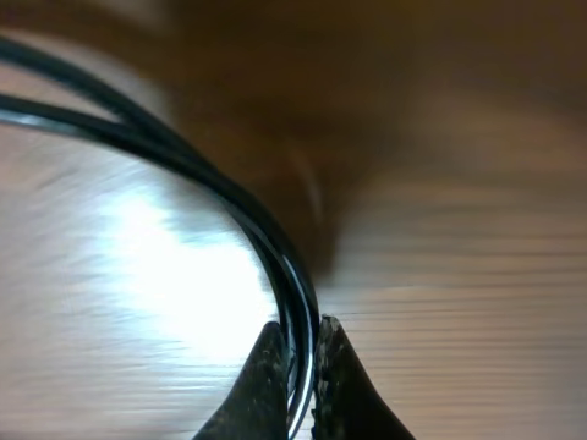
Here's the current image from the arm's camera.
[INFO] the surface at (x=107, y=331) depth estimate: 109 mm.
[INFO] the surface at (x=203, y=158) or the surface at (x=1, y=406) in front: The surface at (x=203, y=158).
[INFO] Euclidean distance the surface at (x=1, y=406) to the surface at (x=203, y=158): 103 mm.
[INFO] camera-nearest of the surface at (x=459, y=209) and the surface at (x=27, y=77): The surface at (x=27, y=77).
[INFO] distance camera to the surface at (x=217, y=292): 106 mm.
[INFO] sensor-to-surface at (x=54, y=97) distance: 79 mm.
